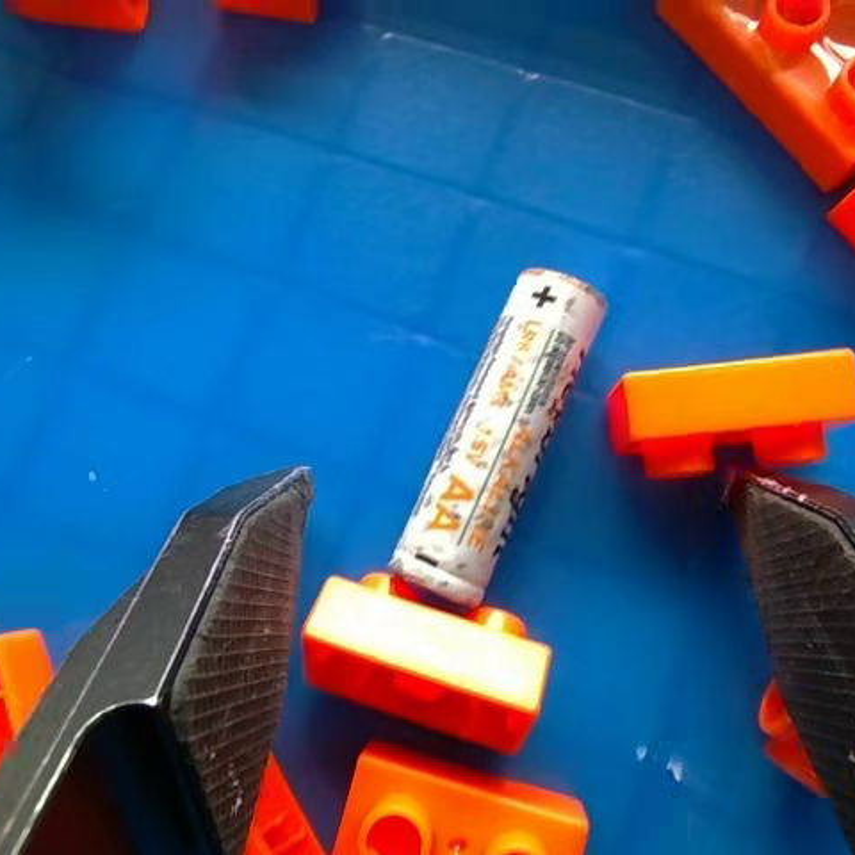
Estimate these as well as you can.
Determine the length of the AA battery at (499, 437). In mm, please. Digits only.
51
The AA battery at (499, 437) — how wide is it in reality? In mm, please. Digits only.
14
